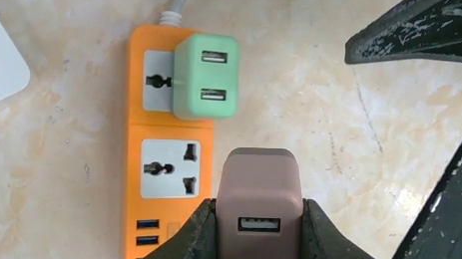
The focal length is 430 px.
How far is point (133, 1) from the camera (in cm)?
26.2
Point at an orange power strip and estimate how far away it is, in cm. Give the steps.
Position in the image: (170, 140)
Edges: (126, 146), (212, 150)
Apparent span = sqrt((212 - 126)**2 + (150 - 146)**2) = 86 px
Actual span ~ 4.9 cm
Distance from the camera = focal length * actual span / apparent span = 430 * 4.9 / 86 = 24.5 cm
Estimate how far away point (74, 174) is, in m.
0.26
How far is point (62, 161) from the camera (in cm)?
25.4
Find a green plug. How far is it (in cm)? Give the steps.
Position in the image: (205, 81)
Edges: (203, 118), (207, 34)
Apparent span = sqrt((207 - 203)**2 + (118 - 34)**2) = 84 px
Actual span ~ 4.0 cm
Distance from the camera = focal length * actual span / apparent span = 430 * 4.0 / 84 = 20.5 cm
